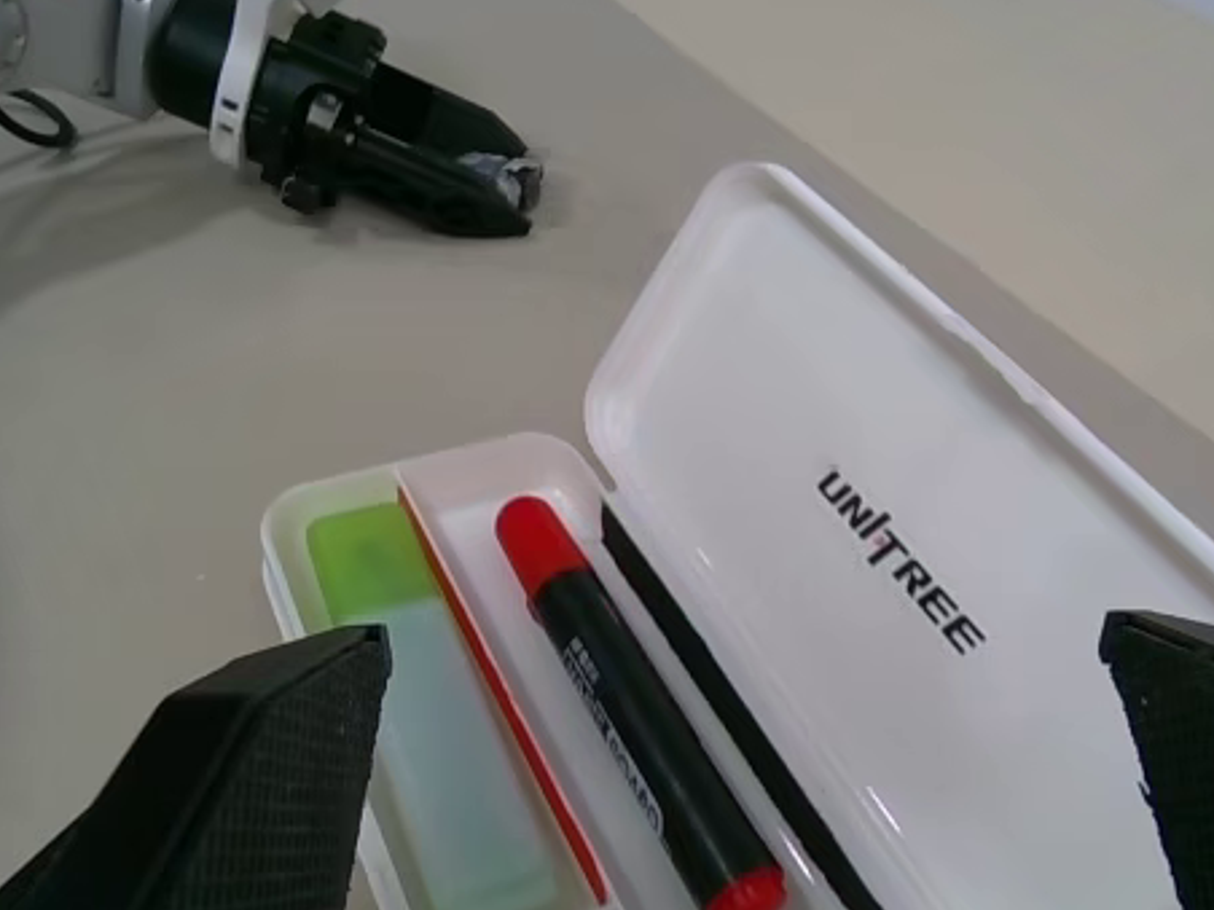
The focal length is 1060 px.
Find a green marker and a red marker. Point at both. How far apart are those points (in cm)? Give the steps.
Green marker: at (484, 860), depth ≈ 22.8 cm
Red marker: at (713, 841), depth ≈ 22.0 cm
Gap in the image plane ≈ 4.9 cm
Depth gap = 22.8 − 22.0 = 0.8 cm
Straight-line distance = √(gap in the image plane² + depth gap²) = √(4.9² + 0.8²) = 5.0 cm
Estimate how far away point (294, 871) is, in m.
0.079
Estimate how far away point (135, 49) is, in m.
0.353
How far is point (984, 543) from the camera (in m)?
0.199
